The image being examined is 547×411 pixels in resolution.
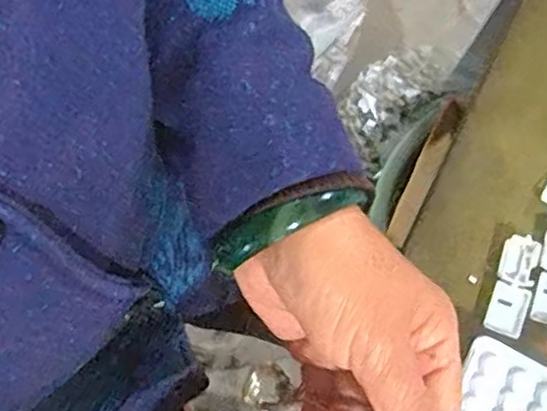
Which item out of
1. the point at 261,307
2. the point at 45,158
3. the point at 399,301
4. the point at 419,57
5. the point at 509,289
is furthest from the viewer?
the point at 419,57

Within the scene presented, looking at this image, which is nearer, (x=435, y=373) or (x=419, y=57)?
(x=435, y=373)

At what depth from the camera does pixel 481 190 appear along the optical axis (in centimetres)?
37.4

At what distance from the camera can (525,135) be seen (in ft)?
1.240

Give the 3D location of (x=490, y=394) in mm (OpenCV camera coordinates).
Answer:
(112, 98, 331)

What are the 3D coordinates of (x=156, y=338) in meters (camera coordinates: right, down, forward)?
(-0.071, 0.081, 0.393)

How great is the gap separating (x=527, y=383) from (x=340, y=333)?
14.8cm

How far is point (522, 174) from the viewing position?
1.227 ft

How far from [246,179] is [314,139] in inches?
1.20

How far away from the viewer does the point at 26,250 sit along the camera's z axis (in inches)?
8.65

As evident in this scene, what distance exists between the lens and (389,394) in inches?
9.29

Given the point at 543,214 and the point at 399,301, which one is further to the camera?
the point at 543,214

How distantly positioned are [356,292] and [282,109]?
0.246 ft

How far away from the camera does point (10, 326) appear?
0.236 meters

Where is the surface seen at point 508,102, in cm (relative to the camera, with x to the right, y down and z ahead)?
(14.2, -6.2, 38.3)

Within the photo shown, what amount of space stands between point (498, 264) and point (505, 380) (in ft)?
0.208

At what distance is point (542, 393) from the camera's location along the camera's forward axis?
32.9 cm

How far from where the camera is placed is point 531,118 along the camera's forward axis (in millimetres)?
379

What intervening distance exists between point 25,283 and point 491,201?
0.854ft

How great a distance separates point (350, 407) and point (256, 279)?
2.65 inches

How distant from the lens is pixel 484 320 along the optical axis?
350 millimetres

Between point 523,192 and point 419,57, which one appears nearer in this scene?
point 523,192

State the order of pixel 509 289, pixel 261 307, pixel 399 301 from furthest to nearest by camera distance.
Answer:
pixel 509 289, pixel 261 307, pixel 399 301
